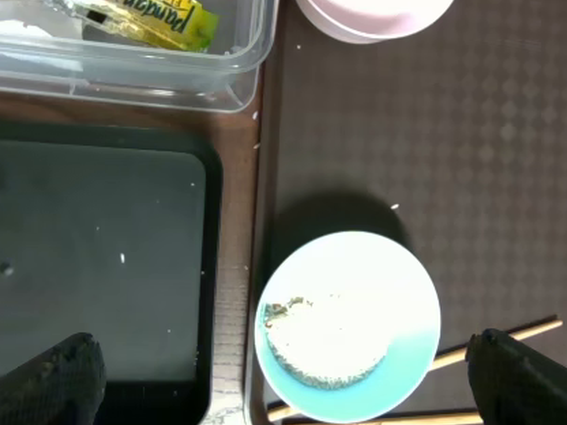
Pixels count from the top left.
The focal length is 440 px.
Pretend the robot grabs the light-blue bowl seen at (350, 259) and brings it to the black tray seen at (2, 205). Does the gripper carry it left or right in the frame?
Answer:
left
Is the light-blue bowl seen at (350, 259) narrow enough for the robot's fingers, which open to 8 centimetres? Yes or no?
Answer:
no
